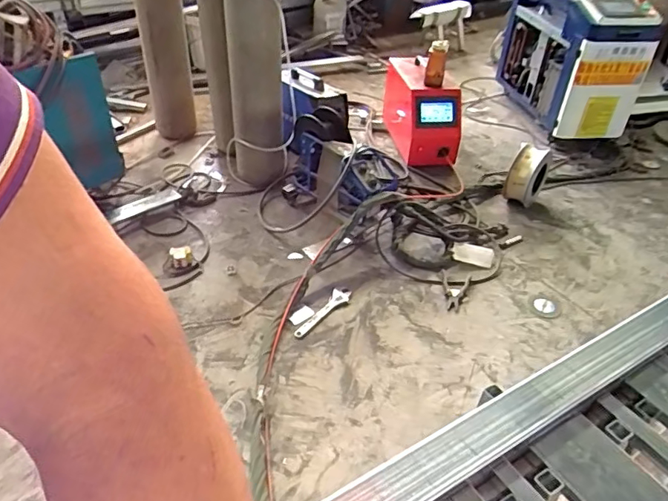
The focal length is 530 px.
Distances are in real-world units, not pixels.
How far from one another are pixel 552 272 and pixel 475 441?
66.63 inches

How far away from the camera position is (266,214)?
224.3cm

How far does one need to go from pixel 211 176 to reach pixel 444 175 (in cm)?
111.4

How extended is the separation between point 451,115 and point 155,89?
1.511 metres

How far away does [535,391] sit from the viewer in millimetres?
580

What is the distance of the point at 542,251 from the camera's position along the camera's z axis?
2.156 metres

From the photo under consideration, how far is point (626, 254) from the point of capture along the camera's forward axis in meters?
2.176

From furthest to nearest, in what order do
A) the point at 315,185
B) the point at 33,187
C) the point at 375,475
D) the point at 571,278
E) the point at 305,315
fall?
the point at 315,185
the point at 571,278
the point at 305,315
the point at 375,475
the point at 33,187

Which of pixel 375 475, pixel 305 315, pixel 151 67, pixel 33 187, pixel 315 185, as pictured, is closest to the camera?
pixel 33 187

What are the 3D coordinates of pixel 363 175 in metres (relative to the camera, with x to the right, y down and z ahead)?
(0.111, -0.286, 2.026)

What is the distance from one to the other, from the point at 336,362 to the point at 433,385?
0.988ft

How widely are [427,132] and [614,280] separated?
3.618 feet

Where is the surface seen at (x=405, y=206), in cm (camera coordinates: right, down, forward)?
(28.0, -17.2, 209.1)

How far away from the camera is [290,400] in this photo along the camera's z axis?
1570 millimetres

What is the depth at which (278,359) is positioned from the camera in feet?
5.497

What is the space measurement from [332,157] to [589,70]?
4.621 ft

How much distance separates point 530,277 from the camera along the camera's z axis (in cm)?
204.1

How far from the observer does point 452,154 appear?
2567mm

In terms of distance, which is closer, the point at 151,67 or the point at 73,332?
the point at 73,332

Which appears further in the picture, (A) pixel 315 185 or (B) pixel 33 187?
(A) pixel 315 185

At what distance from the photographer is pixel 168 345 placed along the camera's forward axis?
0.206 meters

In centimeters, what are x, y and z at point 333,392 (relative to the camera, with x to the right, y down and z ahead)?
(-0.1, 42.0, 158.5)

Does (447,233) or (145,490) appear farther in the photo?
(447,233)
